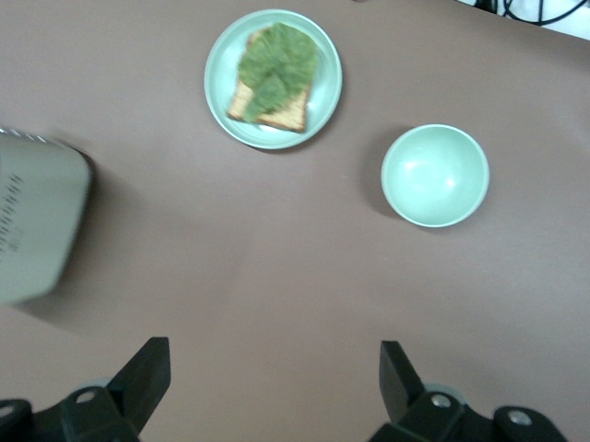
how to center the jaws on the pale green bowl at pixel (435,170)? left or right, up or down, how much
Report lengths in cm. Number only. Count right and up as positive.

[20.6, 10.9]

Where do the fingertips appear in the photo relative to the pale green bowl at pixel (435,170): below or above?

below

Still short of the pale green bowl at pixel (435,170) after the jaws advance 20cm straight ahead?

yes

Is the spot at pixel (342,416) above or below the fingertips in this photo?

below

